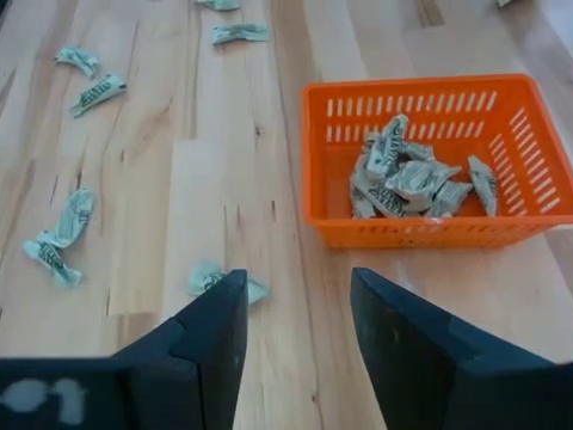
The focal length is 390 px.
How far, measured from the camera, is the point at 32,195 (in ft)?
1.019

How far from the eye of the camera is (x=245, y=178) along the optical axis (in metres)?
0.307

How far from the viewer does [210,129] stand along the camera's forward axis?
0.335 metres

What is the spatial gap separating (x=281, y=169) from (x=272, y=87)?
9.3 centimetres

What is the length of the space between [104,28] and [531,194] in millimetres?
441

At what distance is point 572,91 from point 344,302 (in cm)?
26.8

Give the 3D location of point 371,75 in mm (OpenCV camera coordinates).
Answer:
(77, -126, 355)

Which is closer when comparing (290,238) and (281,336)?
(281,336)

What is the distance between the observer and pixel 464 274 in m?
0.258

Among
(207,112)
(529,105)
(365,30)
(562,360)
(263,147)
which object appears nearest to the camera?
(562,360)

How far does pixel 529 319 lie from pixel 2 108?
0.477 m

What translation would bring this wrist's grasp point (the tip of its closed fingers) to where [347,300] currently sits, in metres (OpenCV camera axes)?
(0.035, 0.035, 0.144)

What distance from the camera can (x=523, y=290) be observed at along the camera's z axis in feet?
0.821

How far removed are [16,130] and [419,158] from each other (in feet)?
1.178

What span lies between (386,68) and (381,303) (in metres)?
0.322

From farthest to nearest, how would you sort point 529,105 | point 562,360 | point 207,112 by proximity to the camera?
point 207,112, point 529,105, point 562,360

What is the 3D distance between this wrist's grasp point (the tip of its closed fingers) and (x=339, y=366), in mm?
145

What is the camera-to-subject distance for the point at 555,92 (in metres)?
0.331

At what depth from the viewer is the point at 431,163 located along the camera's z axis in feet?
0.940

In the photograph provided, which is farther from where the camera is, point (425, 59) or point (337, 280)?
point (425, 59)

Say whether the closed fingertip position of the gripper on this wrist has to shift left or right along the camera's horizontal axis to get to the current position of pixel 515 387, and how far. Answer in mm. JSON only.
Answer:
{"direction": "right", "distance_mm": 23}

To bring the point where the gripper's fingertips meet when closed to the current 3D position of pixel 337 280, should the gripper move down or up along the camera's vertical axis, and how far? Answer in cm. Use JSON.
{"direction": "down", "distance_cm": 2.3}

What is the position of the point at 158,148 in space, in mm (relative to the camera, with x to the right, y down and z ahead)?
(-110, -57, 327)

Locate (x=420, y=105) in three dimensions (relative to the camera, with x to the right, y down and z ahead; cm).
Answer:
(9.6, -7.8, 28.2)

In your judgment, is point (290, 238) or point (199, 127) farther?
point (199, 127)

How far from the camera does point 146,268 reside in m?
0.272

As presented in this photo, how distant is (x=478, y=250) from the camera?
26.6cm
